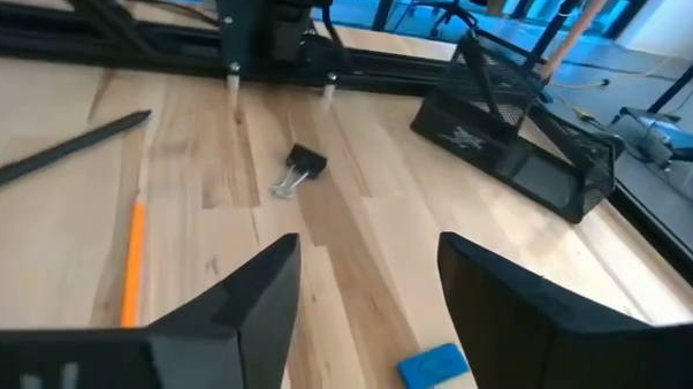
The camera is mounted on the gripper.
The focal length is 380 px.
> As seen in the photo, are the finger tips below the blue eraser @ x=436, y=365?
no
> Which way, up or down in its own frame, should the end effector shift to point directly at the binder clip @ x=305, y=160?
down
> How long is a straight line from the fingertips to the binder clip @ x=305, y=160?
22.3 cm
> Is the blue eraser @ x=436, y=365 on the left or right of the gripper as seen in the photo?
right
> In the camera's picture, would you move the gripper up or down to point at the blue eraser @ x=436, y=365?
down
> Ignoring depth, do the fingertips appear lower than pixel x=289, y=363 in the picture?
no
